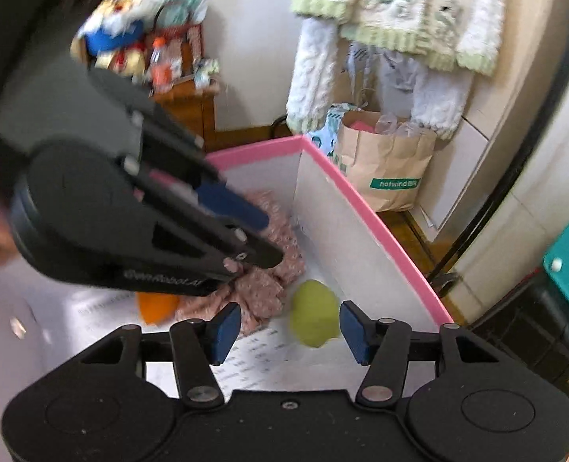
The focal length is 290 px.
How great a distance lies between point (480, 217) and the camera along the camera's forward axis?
58.3 centimetres

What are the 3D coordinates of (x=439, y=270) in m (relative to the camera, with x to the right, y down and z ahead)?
(0.445, 0.112, 0.762)

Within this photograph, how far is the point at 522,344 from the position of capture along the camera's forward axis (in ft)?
1.56

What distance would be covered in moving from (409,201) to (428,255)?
259 mm

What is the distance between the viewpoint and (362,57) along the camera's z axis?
1.04 m

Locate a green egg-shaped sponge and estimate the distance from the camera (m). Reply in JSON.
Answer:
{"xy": [315, 312], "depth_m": 0.209}

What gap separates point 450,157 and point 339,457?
111.5 centimetres

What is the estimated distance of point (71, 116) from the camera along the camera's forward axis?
0.271 ft

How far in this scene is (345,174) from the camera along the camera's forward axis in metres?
0.91

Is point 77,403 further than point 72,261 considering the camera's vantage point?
No

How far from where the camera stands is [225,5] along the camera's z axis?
89.2cm

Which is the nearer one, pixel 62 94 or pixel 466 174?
pixel 62 94

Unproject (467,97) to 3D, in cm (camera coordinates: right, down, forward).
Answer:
(58.9, -44.0, 74.8)

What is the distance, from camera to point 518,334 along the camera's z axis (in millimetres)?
487

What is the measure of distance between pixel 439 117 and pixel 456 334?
3.146 feet

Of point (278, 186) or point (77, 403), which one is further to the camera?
point (278, 186)

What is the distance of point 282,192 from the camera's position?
0.25 metres

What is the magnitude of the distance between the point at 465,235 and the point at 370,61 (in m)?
0.83
